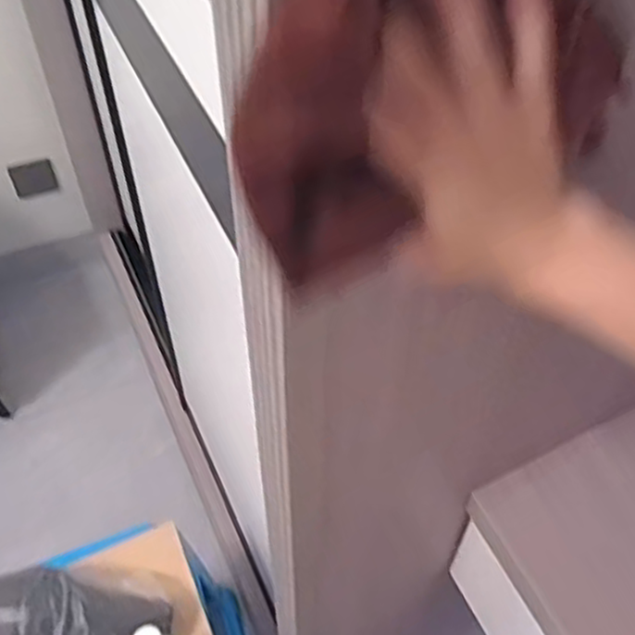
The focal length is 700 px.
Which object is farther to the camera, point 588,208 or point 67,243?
point 67,243

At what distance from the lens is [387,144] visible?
0.788 ft

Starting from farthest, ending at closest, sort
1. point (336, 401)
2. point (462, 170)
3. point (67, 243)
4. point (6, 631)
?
point (67, 243) > point (6, 631) > point (336, 401) > point (462, 170)

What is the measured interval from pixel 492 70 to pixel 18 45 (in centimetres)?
151.4

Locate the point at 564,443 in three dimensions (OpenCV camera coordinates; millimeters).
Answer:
(246, 126, 687)

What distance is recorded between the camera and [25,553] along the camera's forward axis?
1.575 m

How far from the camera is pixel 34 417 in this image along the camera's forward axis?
1.630m

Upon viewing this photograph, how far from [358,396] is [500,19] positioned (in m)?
0.241

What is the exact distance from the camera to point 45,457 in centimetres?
162.3

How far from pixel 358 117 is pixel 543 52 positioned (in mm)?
81

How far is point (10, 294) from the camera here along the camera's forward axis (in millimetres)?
1618

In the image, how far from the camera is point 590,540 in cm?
62.8

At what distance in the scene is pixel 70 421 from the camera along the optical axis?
64.49 inches

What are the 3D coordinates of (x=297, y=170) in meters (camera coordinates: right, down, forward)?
(-0.006, -0.047, 0.224)

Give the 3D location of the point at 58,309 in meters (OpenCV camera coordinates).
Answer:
(-0.559, -0.022, 1.631)

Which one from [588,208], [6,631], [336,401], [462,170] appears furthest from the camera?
[6,631]

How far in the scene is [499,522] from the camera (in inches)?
24.94

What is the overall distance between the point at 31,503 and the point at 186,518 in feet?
1.062

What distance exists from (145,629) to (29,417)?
1.001 metres

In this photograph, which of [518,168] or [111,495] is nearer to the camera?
[518,168]

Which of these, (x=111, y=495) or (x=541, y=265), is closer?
(x=541, y=265)

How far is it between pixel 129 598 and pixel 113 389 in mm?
844

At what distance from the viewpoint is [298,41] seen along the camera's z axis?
19.5 centimetres
